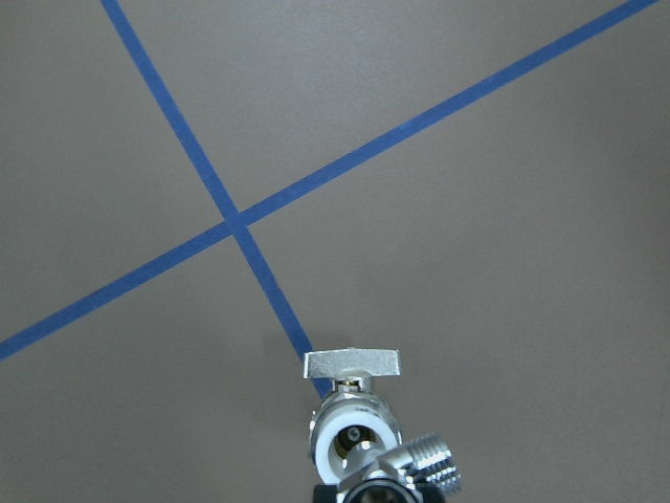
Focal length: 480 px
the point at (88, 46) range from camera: 325 millimetres
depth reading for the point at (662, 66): 323 millimetres
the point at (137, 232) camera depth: 304 millimetres
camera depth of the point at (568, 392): 288 millimetres
